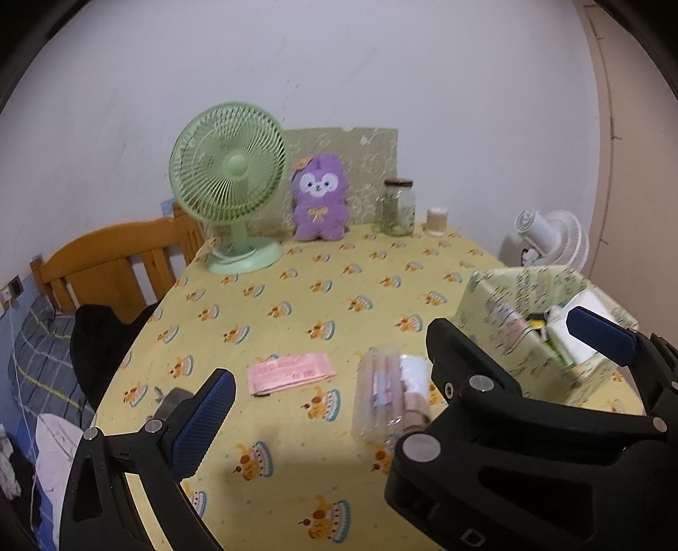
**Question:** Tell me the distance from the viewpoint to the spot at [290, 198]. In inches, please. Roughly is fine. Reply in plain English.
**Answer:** Somewhere near 26 inches.

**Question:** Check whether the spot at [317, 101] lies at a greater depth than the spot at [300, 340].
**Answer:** Yes.

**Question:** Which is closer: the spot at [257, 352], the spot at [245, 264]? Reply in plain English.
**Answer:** That would be the spot at [257, 352].

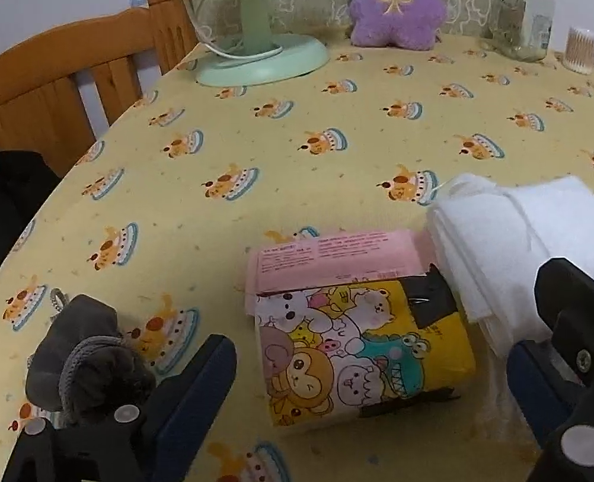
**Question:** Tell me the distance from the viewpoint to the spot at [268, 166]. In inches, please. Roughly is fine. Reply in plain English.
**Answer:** Somewhere near 10 inches.

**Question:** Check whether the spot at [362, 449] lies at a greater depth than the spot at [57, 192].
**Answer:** No.

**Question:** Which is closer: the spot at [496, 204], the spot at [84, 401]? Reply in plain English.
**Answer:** That would be the spot at [84, 401].

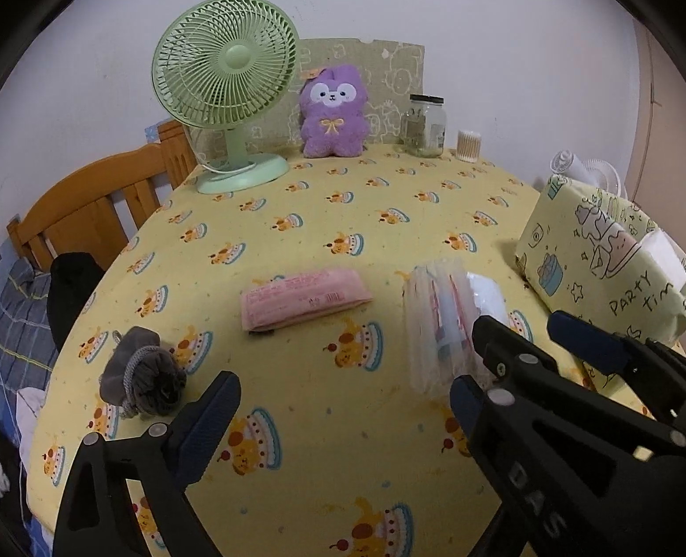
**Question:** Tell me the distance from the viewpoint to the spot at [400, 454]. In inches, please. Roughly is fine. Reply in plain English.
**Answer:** Somewhere near 4 inches.

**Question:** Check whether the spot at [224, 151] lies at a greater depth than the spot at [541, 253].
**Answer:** Yes.

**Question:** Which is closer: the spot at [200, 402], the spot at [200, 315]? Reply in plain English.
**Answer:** That would be the spot at [200, 402].

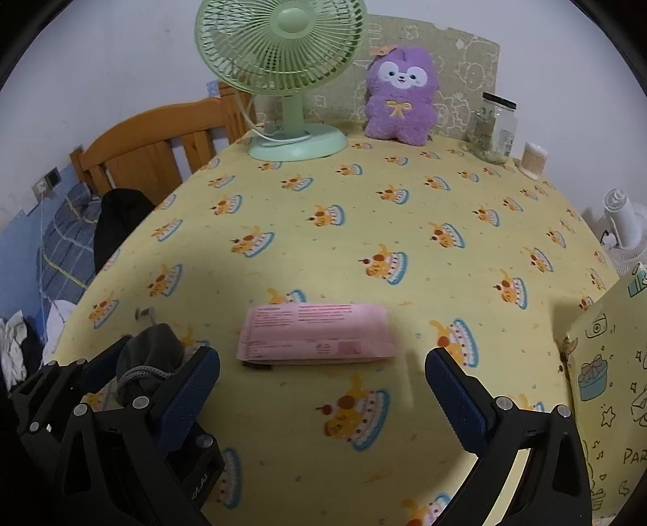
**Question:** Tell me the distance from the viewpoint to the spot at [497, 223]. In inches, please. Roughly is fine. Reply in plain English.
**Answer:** Somewhere near 9 inches.

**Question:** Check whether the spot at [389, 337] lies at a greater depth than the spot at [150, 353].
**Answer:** Yes.

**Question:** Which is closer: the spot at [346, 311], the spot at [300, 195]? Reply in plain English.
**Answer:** That would be the spot at [346, 311].

